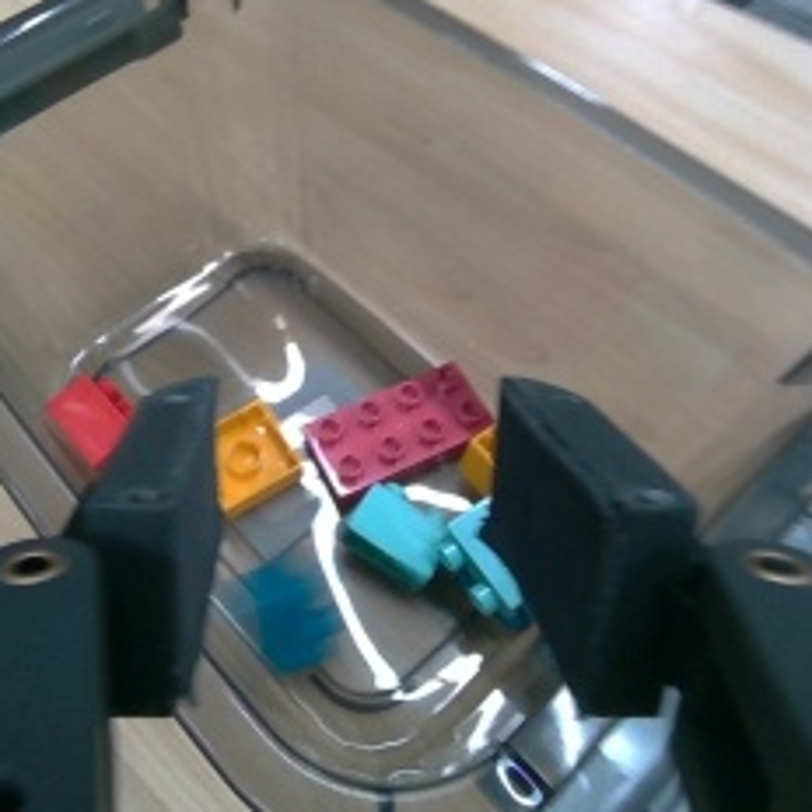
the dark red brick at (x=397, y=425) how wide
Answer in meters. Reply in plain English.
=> The dark red brick at (x=397, y=425) measures 0.034 m across.
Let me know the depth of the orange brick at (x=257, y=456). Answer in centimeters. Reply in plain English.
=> The orange brick at (x=257, y=456) lies at roughly 27.1 cm from the camera.
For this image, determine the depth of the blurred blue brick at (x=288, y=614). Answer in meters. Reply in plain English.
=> Looking through the camera, the blurred blue brick at (x=288, y=614) is about 0.248 m away.
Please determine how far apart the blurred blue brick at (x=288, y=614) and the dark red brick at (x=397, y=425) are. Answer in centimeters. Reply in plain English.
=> The blurred blue brick at (x=288, y=614) and the dark red brick at (x=397, y=425) sit about 7.6 cm from each other.
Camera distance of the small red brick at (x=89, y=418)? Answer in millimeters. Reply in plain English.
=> The small red brick at (x=89, y=418) appears at a camera distance of 259 mm.
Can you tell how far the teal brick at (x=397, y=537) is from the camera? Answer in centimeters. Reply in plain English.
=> The teal brick at (x=397, y=537) is at a depth of 24.6 cm.
